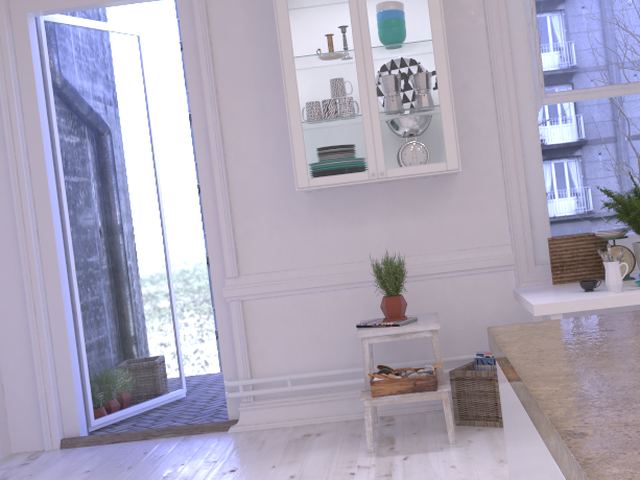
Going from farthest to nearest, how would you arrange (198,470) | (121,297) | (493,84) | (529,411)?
(121,297), (493,84), (198,470), (529,411)

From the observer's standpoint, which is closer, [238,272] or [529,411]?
[529,411]

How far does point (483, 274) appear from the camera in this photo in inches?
193

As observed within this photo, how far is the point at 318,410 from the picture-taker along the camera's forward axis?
16.4 feet

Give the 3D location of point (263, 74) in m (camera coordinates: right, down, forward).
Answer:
(-0.30, -0.89, 4.97)

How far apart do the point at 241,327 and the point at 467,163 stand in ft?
4.90

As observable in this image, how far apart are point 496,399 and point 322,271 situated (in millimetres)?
1178

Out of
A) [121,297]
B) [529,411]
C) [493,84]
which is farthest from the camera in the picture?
[121,297]

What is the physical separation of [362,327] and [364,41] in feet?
4.59

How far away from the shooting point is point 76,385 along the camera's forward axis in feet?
17.2

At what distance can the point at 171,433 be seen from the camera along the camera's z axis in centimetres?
508

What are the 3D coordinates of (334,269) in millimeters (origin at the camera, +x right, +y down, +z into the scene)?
(80, 160, 4977)

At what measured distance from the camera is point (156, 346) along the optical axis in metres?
5.94

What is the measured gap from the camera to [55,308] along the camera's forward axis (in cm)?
518

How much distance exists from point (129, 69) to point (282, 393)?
92.8 inches

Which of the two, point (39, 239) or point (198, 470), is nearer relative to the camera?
point (198, 470)

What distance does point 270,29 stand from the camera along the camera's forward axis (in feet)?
16.3

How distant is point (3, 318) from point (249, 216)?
1464mm

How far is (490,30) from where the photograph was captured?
484cm

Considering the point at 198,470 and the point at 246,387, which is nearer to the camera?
the point at 198,470

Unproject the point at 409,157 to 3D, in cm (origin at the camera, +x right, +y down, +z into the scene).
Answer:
(44, -41, 453)

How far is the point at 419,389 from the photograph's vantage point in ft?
13.7

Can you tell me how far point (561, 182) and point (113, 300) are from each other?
4287 mm
